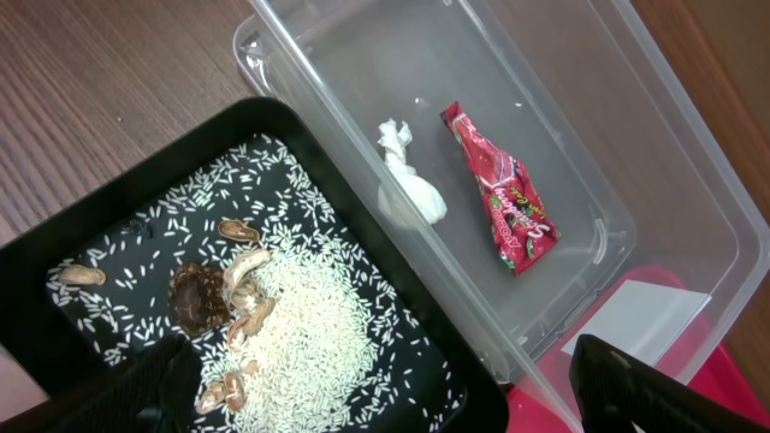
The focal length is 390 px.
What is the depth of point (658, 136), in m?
0.26
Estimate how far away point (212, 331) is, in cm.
24.4
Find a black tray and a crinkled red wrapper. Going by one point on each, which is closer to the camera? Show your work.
Black tray: pixel (41, 337), depth ~ 21.2 cm
Crinkled red wrapper: pixel (525, 233), depth ~ 29.0 cm
Compare the depths: 21.2 < 29.0
Closer: black tray
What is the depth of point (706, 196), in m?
0.26
